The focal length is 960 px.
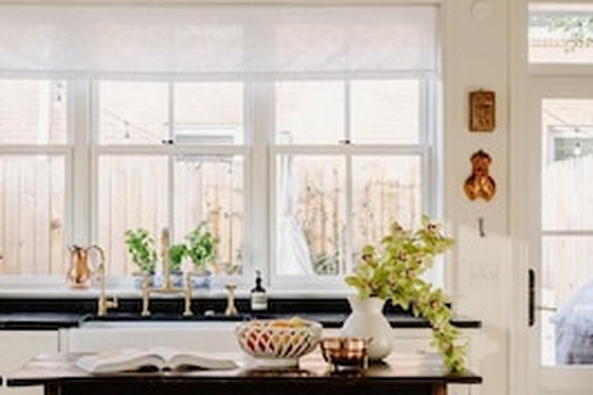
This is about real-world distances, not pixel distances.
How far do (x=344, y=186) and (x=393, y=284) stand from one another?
1.98 m

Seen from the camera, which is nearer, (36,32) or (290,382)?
(290,382)

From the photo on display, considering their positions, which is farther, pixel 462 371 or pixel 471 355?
pixel 471 355

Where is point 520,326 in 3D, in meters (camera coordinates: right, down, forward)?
(1.11, 0.66, 5.03)

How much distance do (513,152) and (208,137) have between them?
154cm

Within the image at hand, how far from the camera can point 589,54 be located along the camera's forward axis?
5.39m

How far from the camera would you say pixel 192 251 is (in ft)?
16.0

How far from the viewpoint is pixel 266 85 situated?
5.05 m

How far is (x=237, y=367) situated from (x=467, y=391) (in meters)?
1.83

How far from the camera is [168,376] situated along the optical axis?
277 cm

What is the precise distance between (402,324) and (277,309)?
25.6 inches

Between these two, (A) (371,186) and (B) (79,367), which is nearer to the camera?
(B) (79,367)

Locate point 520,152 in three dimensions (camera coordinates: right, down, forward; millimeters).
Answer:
(1102, -218, 5052)

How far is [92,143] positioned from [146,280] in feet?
2.58

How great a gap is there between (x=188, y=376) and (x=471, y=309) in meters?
2.49

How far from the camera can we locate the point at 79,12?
4.80 metres

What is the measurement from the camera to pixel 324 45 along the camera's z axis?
4.96 m

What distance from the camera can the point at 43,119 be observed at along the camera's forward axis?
491cm

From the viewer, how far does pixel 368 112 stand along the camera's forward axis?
5.14 metres

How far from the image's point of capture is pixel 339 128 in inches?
201

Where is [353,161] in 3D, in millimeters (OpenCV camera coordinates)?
(285, -183, 5108)
